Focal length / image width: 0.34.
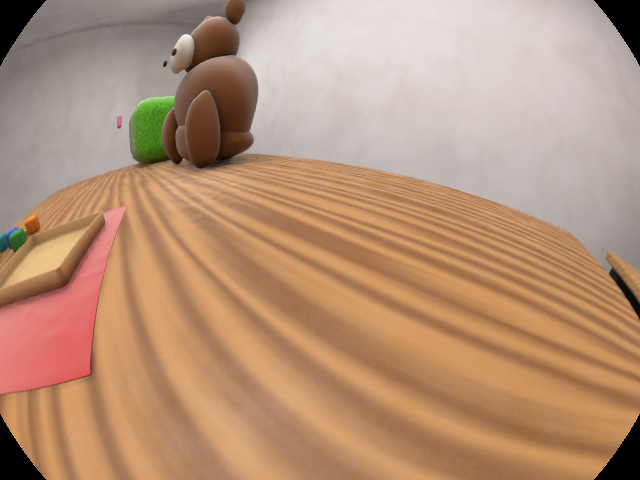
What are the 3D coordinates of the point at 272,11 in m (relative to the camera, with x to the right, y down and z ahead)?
(-0.523, -2.517, 1.430)

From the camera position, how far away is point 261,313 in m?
0.142

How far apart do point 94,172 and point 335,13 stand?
10.923 feet

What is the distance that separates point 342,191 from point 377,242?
221 millimetres

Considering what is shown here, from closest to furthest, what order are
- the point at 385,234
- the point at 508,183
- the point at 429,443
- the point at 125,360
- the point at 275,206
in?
the point at 429,443
the point at 125,360
the point at 385,234
the point at 275,206
the point at 508,183

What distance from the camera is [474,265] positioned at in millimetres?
207

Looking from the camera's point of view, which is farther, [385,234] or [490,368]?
[385,234]

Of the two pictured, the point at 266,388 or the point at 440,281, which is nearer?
the point at 266,388

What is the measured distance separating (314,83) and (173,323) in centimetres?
202.8

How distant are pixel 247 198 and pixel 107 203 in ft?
1.348

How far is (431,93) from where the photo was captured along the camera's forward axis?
109.1cm

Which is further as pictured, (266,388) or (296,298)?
(296,298)

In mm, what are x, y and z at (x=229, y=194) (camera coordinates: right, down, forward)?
(-176, -89, 397)

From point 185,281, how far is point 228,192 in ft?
0.944

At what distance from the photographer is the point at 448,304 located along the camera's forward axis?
154 mm

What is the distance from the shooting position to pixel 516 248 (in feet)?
0.826

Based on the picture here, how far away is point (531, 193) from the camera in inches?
35.48

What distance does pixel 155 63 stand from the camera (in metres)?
1.737

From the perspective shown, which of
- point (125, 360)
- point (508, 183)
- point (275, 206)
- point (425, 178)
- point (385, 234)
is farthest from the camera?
point (425, 178)

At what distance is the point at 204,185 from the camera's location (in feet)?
1.537

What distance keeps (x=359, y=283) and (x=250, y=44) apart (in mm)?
2976

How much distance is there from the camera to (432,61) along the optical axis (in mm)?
978

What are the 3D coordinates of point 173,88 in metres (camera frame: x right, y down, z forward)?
(-2.147, -2.220, 2.162)
